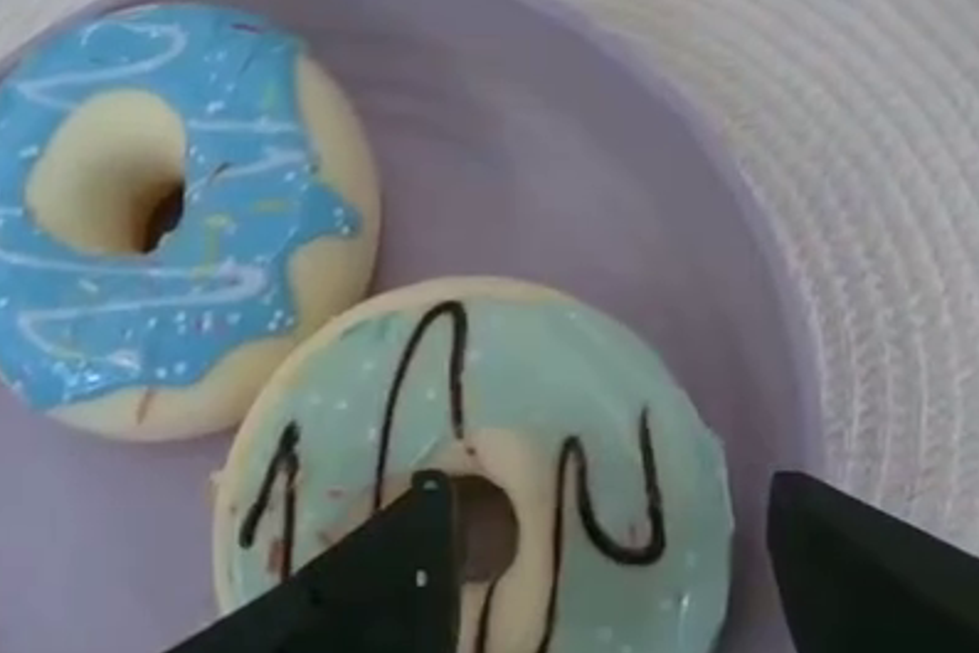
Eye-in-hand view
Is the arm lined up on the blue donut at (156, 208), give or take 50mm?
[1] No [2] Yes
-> 1
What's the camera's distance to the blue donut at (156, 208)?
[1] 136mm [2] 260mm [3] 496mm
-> 1
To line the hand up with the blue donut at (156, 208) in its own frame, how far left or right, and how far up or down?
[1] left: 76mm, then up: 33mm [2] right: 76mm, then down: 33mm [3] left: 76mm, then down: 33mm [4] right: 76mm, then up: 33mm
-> 1
